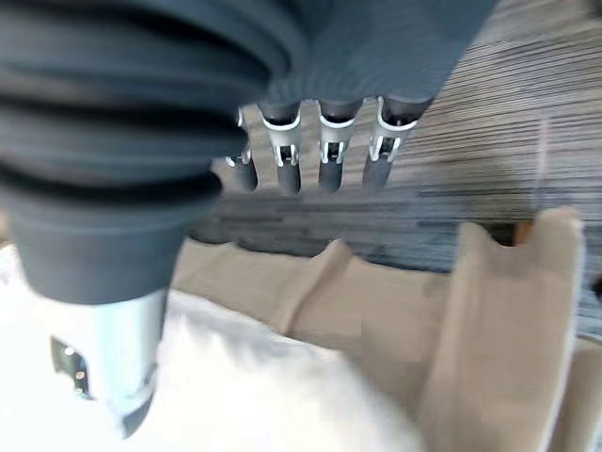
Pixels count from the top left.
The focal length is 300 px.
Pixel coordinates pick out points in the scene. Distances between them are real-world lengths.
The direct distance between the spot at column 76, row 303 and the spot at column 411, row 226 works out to 75 cm.
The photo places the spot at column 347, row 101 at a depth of 10 cm.
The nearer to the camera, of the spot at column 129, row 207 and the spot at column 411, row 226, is the spot at column 129, row 207.
